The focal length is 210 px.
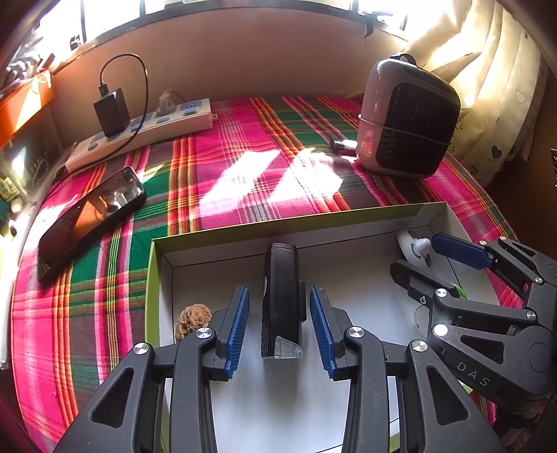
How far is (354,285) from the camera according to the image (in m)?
0.139

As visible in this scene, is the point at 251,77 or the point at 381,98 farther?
the point at 251,77

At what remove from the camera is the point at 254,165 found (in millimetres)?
208

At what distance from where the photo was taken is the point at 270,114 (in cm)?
29.3

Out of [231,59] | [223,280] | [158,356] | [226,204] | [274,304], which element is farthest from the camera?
[231,59]

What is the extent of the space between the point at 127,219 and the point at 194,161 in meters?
0.095

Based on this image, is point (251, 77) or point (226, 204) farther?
point (251, 77)

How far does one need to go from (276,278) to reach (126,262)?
0.122 meters

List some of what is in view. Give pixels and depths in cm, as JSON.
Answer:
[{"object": "box", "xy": [244, 232], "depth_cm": 12.6}]

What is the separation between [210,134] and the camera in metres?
0.248

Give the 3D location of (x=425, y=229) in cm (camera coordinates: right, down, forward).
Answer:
(14.1, -0.8, 17.1)

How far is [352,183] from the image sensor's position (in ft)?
0.669

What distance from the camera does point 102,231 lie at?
0.150 meters

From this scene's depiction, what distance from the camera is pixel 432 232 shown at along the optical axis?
0.170 metres

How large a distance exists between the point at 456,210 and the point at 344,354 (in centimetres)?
25.2

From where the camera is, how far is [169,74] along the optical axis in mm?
273

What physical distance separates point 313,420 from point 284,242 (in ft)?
0.380

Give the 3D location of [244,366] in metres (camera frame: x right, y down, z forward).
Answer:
(-0.019, 0.075, 0.107)
